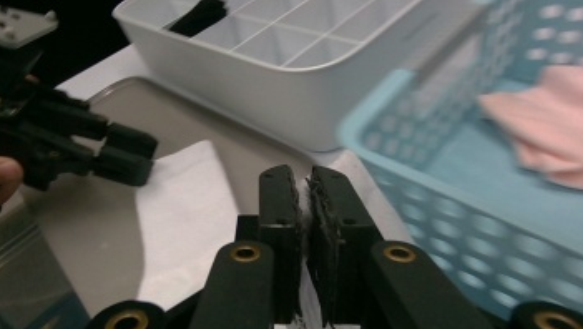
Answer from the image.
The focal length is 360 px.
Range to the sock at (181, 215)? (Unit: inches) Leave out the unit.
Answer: 9.9
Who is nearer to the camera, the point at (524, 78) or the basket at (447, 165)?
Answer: basket at (447, 165)
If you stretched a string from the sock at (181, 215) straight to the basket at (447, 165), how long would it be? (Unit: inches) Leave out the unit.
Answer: 7.3
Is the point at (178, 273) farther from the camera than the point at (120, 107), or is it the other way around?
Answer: point at (120, 107)
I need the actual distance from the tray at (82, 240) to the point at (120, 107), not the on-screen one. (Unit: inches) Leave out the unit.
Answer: 6.9
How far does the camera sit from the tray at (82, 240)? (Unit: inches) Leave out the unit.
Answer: 10.1
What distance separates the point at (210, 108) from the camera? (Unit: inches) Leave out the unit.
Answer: 13.7
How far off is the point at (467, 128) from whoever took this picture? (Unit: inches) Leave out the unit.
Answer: 10.5
